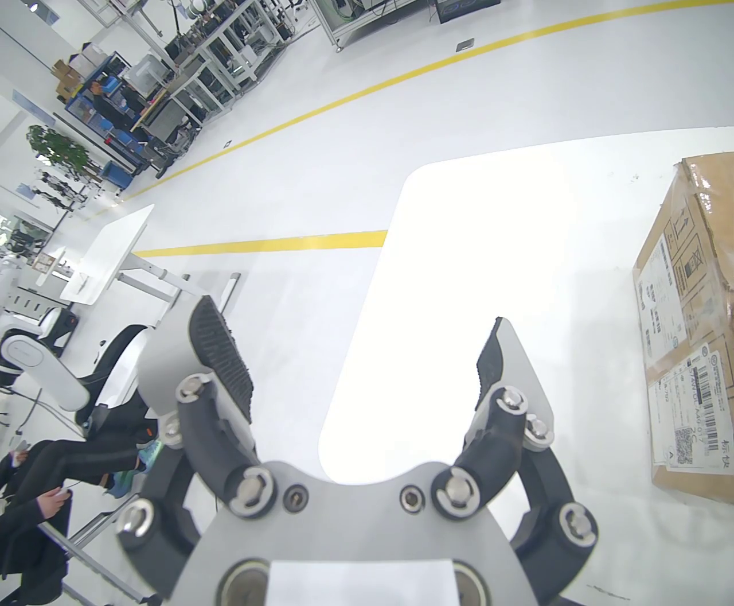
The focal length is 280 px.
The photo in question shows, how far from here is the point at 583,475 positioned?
0.259m

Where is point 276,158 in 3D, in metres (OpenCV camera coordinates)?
(-0.720, -1.284, 2.359)

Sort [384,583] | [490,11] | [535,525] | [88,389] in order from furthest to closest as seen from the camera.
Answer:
1. [490,11]
2. [88,389]
3. [535,525]
4. [384,583]

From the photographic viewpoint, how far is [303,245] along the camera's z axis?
5.402 ft

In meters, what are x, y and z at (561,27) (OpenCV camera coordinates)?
(1.148, -1.572, 1.359)

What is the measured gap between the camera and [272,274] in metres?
1.682

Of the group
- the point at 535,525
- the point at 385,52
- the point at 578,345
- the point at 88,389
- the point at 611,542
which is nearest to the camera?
the point at 535,525

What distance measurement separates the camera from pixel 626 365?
278 mm

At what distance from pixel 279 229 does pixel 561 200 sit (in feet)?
5.650

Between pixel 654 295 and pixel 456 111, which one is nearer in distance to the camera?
pixel 654 295

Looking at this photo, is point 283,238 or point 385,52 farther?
point 385,52

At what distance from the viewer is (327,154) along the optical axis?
1.964m

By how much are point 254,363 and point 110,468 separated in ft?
2.991

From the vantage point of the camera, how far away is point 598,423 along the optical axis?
0.271 metres

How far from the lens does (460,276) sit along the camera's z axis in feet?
1.368

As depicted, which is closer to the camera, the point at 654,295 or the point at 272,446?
the point at 654,295

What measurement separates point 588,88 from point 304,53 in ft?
11.743

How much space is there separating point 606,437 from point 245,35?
589.0 centimetres

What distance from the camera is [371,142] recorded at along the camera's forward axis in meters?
1.753

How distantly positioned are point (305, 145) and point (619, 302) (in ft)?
7.878

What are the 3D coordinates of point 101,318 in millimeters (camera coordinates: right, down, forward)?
(-2908, 143, 2943)

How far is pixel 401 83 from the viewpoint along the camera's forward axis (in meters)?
1.891

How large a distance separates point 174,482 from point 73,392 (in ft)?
6.777
